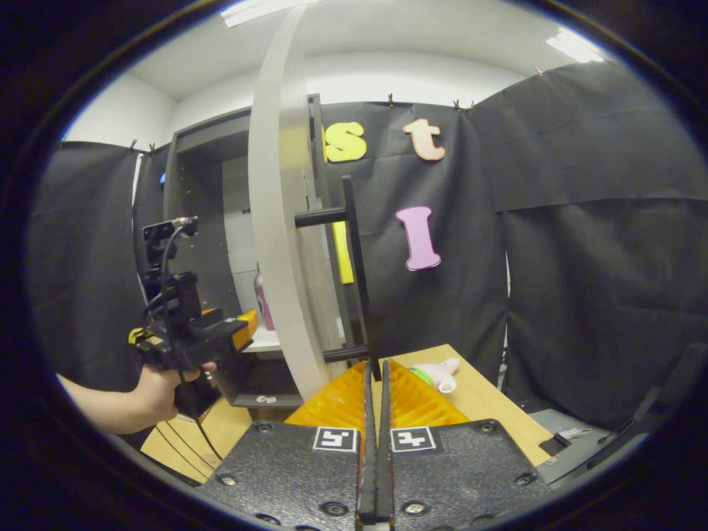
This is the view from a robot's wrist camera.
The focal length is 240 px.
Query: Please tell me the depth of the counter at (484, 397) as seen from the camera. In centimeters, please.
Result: ~48.3 centimeters
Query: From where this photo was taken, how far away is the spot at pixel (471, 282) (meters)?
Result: ~0.934 meters
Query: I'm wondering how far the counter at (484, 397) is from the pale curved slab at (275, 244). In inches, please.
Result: ~27.3 inches
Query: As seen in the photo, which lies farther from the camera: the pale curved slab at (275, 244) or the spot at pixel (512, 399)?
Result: the spot at pixel (512, 399)
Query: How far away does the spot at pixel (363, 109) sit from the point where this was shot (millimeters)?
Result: ~927 millimeters
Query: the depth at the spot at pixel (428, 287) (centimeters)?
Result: ~93.7 centimeters
